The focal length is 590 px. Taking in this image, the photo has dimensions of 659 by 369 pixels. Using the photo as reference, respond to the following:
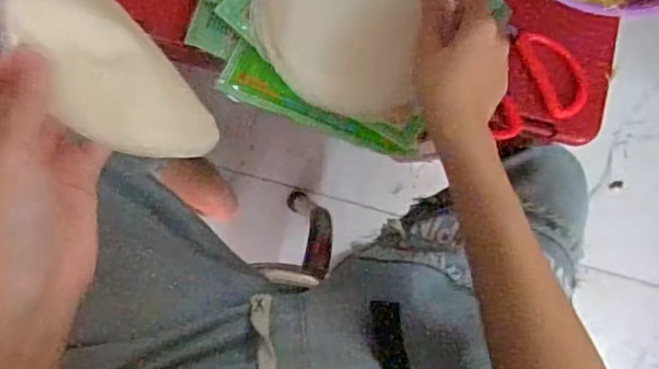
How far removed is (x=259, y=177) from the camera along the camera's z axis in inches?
39.19

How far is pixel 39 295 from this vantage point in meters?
0.24

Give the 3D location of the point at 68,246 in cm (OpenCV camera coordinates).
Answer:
(-11.5, 2.7, 25.7)

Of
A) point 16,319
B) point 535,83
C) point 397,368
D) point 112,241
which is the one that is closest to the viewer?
point 16,319

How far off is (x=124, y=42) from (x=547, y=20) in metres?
0.39

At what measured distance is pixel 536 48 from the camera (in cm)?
51.9

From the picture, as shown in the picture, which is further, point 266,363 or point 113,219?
point 113,219

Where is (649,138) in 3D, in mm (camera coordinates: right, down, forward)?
(595, -88, 1124)

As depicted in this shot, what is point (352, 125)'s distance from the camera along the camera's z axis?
476 mm

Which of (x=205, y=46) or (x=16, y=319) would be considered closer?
(x=16, y=319)

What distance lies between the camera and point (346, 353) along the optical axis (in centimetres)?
40.7

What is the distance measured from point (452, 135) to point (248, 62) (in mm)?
179

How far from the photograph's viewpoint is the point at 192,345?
40.7 centimetres

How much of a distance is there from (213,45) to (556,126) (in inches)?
11.97

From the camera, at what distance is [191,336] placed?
1.358 ft

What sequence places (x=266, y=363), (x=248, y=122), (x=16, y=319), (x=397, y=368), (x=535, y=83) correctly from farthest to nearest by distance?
(x=248, y=122)
(x=535, y=83)
(x=397, y=368)
(x=266, y=363)
(x=16, y=319)

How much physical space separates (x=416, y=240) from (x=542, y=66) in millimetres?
189

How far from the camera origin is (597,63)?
52.6 centimetres

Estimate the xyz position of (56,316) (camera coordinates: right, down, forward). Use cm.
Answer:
(-11.8, 5.7, 25.6)

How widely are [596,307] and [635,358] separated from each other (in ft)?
0.36

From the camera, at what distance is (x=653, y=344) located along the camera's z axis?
3.598 feet

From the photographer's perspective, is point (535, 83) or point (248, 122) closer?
point (535, 83)

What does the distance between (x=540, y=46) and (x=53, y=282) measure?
1.432ft
